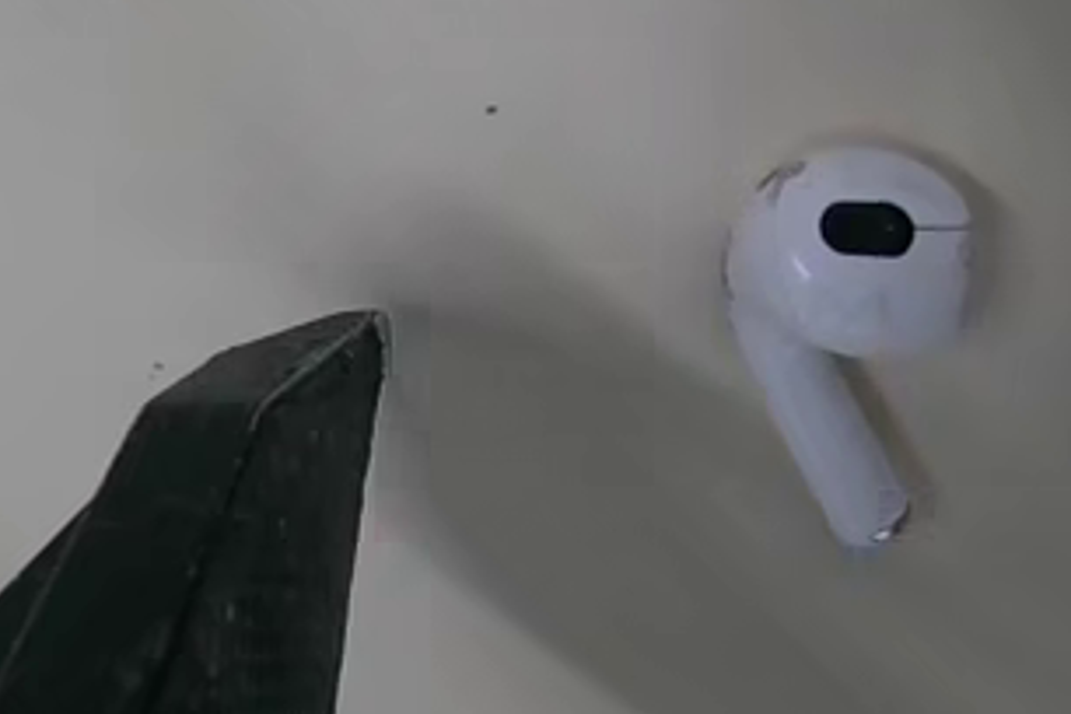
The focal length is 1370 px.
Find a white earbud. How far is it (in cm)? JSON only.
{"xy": [841, 285], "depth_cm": 9.7}
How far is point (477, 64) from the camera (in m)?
0.099
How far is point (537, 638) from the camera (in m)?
0.113
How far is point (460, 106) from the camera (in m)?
0.100
